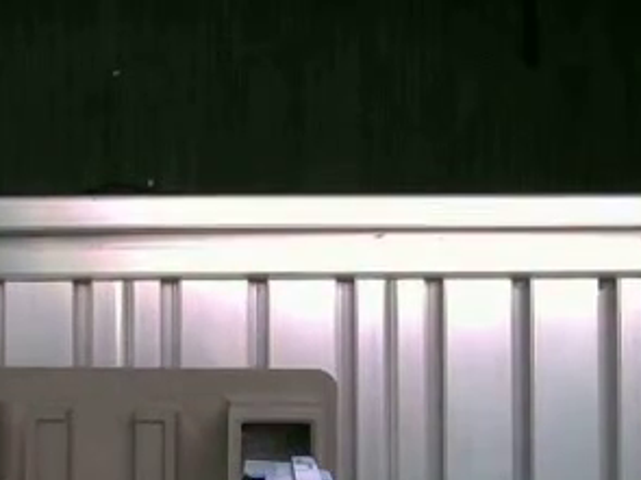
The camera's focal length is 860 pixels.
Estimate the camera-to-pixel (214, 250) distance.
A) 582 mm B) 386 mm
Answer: B)
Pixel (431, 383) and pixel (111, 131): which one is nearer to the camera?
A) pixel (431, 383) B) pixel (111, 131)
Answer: A)
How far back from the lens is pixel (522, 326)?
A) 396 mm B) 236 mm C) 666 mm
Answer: A)
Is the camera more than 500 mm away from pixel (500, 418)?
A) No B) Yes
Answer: A)
